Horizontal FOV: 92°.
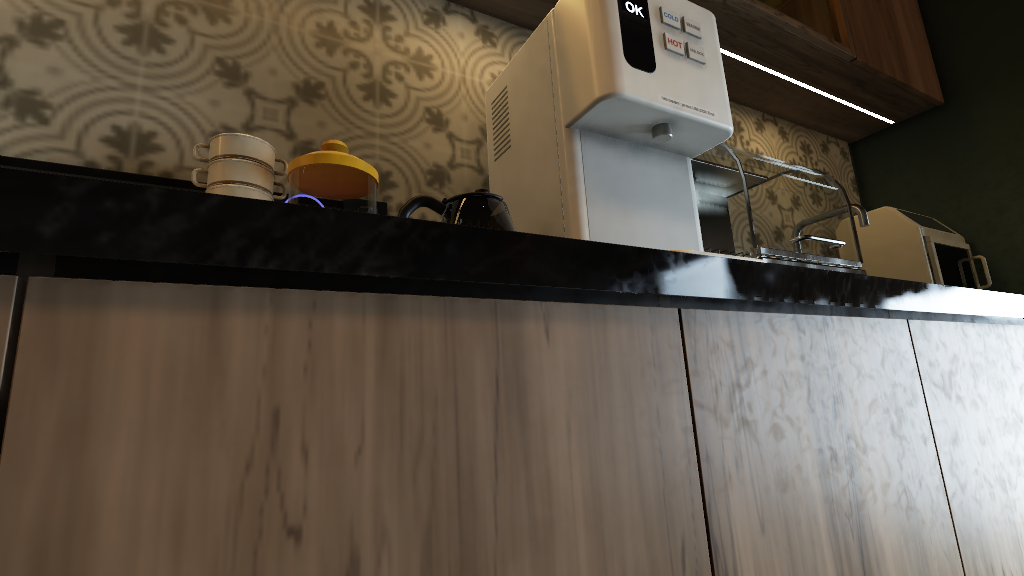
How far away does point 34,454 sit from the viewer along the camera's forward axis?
288 mm

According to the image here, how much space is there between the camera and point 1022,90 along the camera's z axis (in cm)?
161.7

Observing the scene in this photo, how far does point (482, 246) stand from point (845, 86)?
1.780 meters

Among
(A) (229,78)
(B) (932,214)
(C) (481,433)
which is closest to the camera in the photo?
(C) (481,433)

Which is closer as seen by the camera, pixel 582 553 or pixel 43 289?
pixel 43 289

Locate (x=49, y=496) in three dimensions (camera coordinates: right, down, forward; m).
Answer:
(-0.267, 0.120, 0.288)

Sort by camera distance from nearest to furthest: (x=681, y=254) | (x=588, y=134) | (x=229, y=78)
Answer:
(x=681, y=254) < (x=588, y=134) < (x=229, y=78)

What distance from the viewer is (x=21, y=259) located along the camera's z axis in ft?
1.048

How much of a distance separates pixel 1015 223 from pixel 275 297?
2.203 meters

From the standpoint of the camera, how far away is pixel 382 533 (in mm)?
369

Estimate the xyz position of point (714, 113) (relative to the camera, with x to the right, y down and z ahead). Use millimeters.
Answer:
(341, -294, 840)

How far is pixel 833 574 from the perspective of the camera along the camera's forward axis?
1.976 feet

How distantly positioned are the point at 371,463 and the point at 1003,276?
2.133 m

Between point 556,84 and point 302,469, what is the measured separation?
72.3cm

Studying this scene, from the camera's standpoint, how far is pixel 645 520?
486mm

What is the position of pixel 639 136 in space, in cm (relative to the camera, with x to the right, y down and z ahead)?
(22.0, -26.2, 86.1)

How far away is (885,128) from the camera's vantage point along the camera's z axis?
1.958 meters

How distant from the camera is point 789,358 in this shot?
2.135 feet

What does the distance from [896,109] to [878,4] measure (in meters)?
0.374

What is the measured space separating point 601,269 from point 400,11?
94.4cm

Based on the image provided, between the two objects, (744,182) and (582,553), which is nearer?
(582,553)

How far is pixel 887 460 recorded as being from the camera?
0.710 metres

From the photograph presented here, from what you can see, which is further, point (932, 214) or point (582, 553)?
point (932, 214)
